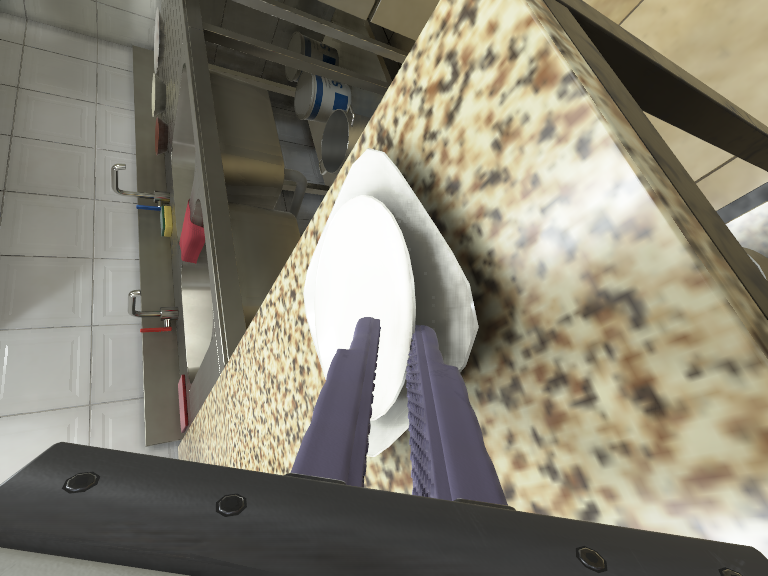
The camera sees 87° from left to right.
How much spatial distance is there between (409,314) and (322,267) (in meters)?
0.120

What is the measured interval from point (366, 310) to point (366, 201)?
0.067 meters

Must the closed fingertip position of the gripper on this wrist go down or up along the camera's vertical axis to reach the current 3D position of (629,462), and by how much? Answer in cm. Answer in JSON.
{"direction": "down", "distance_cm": 3.3}

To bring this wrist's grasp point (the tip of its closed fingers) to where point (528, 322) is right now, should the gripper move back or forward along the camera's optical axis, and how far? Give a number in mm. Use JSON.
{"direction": "back", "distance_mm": 29}

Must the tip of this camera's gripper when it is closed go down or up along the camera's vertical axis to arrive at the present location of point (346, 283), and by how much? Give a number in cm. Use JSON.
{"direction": "up", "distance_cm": 3.1}

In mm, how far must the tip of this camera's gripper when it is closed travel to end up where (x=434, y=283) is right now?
38

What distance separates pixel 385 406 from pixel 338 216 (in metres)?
0.129

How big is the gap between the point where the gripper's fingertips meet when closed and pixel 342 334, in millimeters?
84

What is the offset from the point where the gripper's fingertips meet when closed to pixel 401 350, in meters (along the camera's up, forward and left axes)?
(-0.004, 0.003, -0.004)

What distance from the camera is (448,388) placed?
139 mm

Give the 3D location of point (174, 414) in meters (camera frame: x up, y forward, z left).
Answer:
(-0.383, 1.231, 0.634)

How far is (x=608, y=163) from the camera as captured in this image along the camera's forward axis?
0.149 meters

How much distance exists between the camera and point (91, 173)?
4.884ft

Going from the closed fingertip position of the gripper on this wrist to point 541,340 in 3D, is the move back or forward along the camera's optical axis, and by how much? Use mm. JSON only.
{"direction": "back", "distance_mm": 34}

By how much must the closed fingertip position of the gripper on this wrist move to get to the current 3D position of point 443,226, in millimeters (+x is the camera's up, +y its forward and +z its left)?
(62, 17, -28)

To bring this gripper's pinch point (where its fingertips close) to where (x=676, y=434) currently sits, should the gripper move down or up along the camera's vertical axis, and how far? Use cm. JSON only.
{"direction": "down", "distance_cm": 1.9}

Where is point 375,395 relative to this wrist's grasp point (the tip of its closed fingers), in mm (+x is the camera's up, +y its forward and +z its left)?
(-33, 26, 10)

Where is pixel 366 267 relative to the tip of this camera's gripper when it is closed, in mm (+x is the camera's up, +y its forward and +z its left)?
(41, 49, 16)

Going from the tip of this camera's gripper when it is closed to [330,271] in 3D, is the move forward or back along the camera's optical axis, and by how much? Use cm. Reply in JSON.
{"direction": "forward", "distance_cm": 8.8}

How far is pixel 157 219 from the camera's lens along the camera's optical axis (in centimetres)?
150.9
